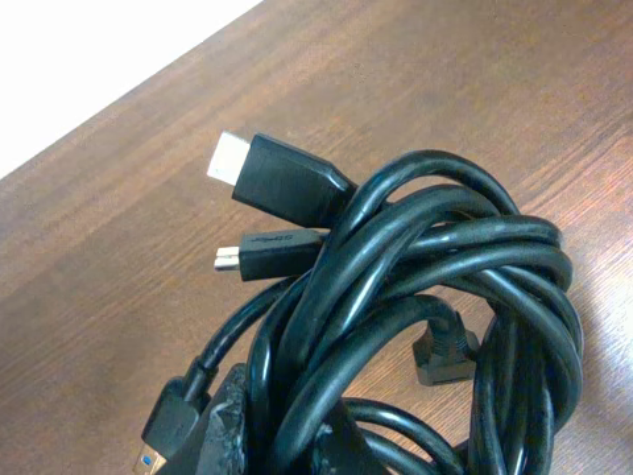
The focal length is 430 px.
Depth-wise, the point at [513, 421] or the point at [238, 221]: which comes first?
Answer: point at [513, 421]
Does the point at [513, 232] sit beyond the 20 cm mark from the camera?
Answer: No
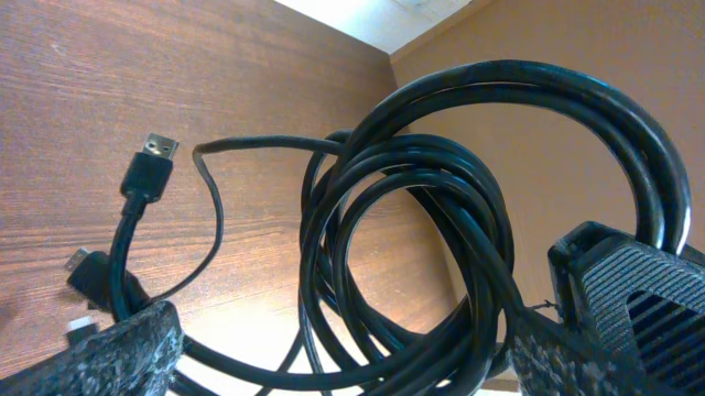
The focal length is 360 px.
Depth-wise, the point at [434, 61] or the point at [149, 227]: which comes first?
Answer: point at [149, 227]
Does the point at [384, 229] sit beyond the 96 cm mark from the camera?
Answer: No
